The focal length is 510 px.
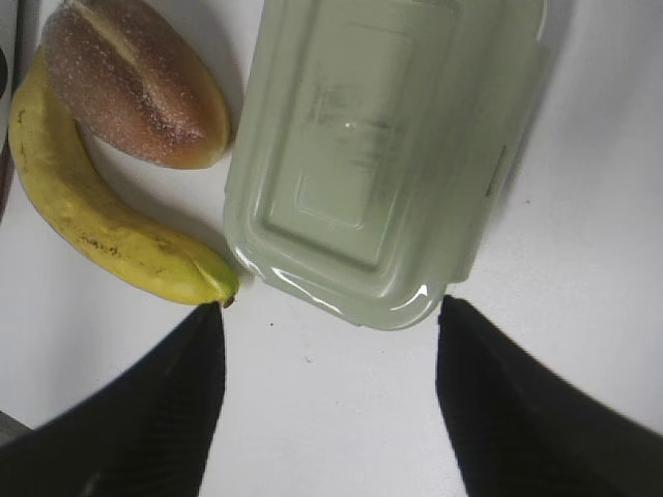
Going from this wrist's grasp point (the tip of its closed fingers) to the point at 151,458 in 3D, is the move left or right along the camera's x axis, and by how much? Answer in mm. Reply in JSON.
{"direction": "left", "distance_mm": 25}

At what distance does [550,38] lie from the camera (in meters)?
0.206

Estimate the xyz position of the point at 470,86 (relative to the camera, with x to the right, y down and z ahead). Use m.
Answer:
(0.045, -0.047, 0.167)

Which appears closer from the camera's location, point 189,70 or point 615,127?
point 615,127

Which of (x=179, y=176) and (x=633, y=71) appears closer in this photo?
(x=633, y=71)

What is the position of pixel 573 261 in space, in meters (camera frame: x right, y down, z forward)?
(0.099, 0.013, 0.212)

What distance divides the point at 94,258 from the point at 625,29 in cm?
27.7

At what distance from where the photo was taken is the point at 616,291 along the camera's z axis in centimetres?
20.7

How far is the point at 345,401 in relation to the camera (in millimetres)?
270

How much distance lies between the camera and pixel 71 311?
0.358 meters

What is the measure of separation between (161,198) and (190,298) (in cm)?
7.1

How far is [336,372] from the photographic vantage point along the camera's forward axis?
0.887ft

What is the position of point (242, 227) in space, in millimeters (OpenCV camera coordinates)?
(-38, -1, 213)

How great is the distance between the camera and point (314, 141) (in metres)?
0.194

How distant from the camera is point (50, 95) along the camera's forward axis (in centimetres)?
29.8

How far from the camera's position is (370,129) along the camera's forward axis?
0.184 metres

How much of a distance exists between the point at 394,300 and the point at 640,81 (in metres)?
0.126

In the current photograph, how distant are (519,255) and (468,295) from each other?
0.029m

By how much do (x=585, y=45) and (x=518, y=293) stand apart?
10.5 centimetres

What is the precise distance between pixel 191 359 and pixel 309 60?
0.132 metres

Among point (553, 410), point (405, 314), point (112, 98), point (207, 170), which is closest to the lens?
point (553, 410)

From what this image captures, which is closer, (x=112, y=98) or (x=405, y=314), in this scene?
(x=405, y=314)

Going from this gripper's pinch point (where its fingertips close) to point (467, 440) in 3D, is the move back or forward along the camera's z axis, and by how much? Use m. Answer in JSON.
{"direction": "back", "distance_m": 0.022}

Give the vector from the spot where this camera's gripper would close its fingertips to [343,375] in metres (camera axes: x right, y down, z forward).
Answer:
(0.006, 0.052, 0.147)

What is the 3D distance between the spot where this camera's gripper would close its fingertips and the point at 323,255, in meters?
0.078

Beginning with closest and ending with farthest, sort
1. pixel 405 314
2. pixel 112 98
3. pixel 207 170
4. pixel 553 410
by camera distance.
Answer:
pixel 553 410
pixel 405 314
pixel 112 98
pixel 207 170

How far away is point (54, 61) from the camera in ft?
0.798
